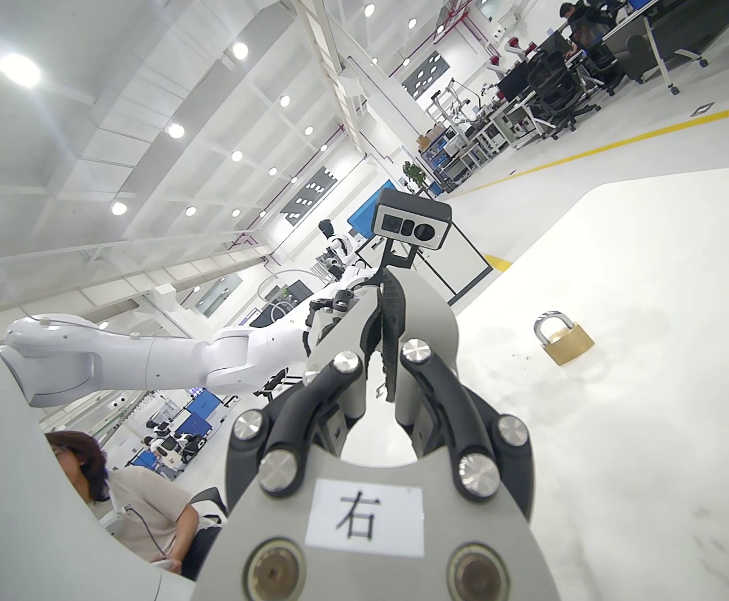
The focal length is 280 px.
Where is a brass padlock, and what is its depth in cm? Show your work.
Location: (565, 345)
Opposite edges: (544, 349), (575, 323)
Span in the image = √((575 − 544)² + (349 − 323)²) = 40 px
Physical span ≈ 4.1 cm
Distance = focal length × physical span / span in the image = 280 × 4.1 / 40 = 28.7 cm
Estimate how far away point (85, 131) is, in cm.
254.0
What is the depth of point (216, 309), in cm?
573.1
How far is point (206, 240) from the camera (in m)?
5.53
